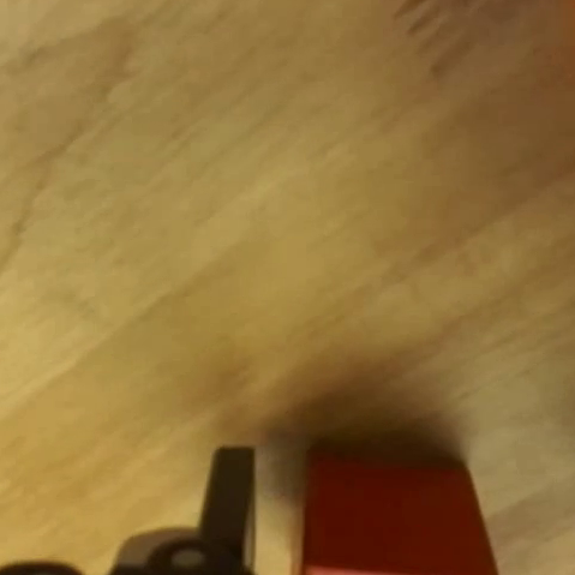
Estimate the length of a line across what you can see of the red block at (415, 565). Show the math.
Physical size: about 3.3 cm
Edge pixels: (300, 556), (497, 572)
Size in pixels = sqrt((497 - 300)^2 + (572 - 556)^2) = 198 px
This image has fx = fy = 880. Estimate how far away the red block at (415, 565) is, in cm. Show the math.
Distance = focal length * physical size / size in pixels = 880 * 3.3 / 198 = 14.7 cm
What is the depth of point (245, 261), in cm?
15.3
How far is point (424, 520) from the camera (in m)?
0.157
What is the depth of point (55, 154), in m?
0.145
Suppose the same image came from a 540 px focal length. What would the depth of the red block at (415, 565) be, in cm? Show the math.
Distance = focal length * physical size / size in pixels = 540 * 3.3 / 198 = 9.0 cm
